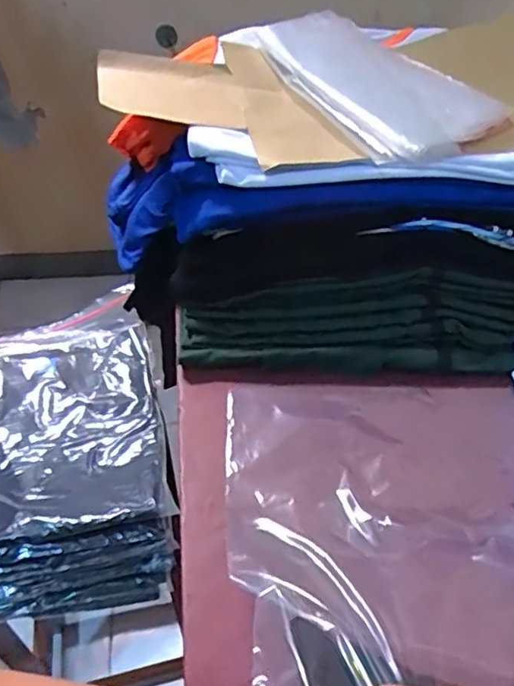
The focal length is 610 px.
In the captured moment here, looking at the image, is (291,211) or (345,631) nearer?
(345,631)

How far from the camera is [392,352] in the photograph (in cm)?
65.3

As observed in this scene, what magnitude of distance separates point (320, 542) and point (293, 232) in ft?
1.037

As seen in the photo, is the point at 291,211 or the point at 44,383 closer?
the point at 291,211

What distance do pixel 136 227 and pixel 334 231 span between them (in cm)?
24.2

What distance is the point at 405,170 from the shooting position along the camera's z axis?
62.8 centimetres

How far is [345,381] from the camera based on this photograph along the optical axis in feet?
2.113

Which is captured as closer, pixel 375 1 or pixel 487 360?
pixel 487 360

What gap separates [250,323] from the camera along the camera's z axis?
2.208 ft

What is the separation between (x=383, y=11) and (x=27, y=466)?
1553 mm

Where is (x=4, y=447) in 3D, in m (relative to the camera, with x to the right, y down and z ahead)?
(-0.295, 0.122, 0.719)

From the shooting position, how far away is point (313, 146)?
659 mm

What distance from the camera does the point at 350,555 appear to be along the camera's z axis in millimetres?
507

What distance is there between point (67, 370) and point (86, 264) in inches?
47.79

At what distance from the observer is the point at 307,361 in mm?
655

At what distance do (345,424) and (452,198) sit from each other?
0.874 feet

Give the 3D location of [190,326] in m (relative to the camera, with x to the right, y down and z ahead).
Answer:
(-0.073, -0.018, 0.676)

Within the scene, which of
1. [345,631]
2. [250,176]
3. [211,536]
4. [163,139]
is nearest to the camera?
[345,631]

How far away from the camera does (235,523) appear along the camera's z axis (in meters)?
0.534

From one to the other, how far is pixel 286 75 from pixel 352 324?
31.2 cm

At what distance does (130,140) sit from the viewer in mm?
722

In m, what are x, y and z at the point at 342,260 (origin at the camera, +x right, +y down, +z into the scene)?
(0.093, -0.090, 0.662)

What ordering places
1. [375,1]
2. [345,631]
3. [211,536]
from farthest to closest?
[375,1]
[211,536]
[345,631]
